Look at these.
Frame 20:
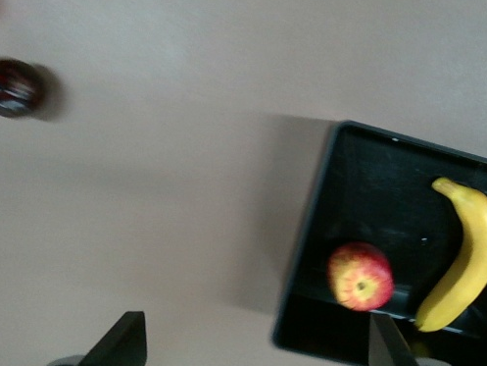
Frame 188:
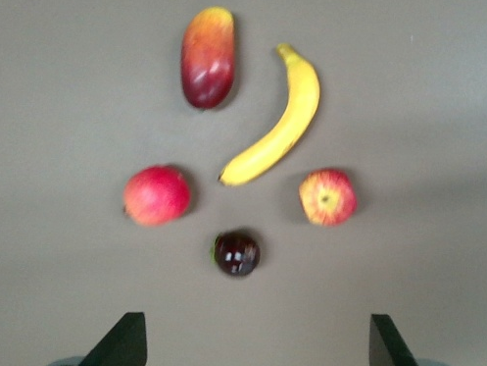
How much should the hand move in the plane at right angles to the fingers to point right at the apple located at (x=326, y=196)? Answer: The sideways and vertical offset from the gripper's axis to the apple located at (x=326, y=196) is 63 millimetres to the right and 29 millimetres up.
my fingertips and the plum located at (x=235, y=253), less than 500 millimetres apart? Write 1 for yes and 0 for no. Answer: 1
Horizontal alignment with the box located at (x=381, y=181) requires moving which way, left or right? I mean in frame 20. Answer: To line up with the box located at (x=381, y=181), the gripper must shift right.
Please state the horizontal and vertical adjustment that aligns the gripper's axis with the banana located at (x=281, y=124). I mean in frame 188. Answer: Getting the TCP in line with the banana located at (x=281, y=124) takes 10 millimetres to the right and 115 millimetres up.
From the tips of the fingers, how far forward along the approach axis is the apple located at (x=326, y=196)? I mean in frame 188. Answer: Ignoring sideways offset, the apple located at (x=326, y=196) is ahead of the fingertips along the gripper's axis by 285 millimetres.
